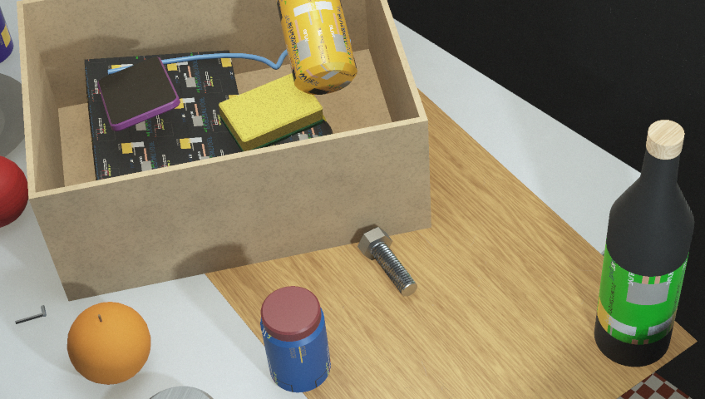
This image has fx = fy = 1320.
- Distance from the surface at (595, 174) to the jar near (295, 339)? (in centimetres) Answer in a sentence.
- The 3D distance between the jar near (295, 339) and the surface at (595, 174) comes to 43 centimeters.
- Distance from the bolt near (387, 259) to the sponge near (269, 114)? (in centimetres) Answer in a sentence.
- The 3D distance between the sponge near (269, 114) and the bolt near (387, 259) comes to 20 centimeters.
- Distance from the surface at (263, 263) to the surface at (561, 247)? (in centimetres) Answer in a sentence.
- The 3D distance between the surface at (561, 247) and the surface at (263, 263) comes to 32 centimeters.
